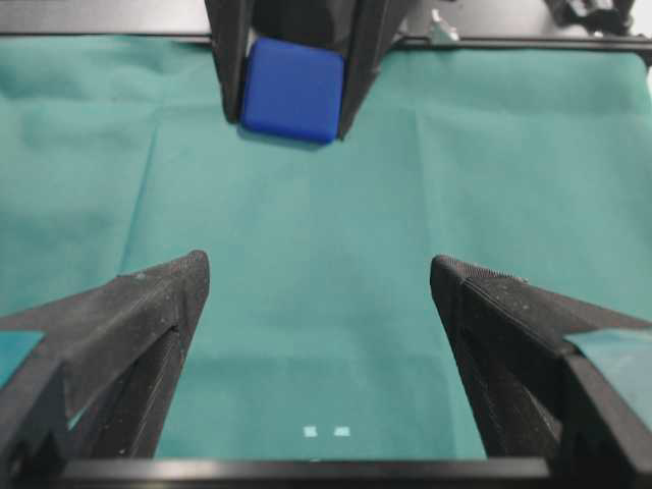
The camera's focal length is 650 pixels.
Input: Which is farther from the spot the photo was taken from, the surface at (275, 428) or the surface at (183, 162)?
Output: surface at (183, 162)
Input: How much farther into the scene does the surface at (164, 106) lie than the surface at (92, 468), in cm? Just the number.
Output: 49.4
Input: Camera distance of the surface at (485, 144), in cm? Just the number.
Output: 56.4
Input: Estimate how far from the lens the surface at (141, 193) is. In cm, please. Just the number.
Output: 52.3
Input: From the surface at (485, 144), how far is the surface at (164, 106), in cm? Just the number.
Output: 28.8
Input: Is the surface at (485, 141) in excess of 40 cm from the lens?
Output: yes
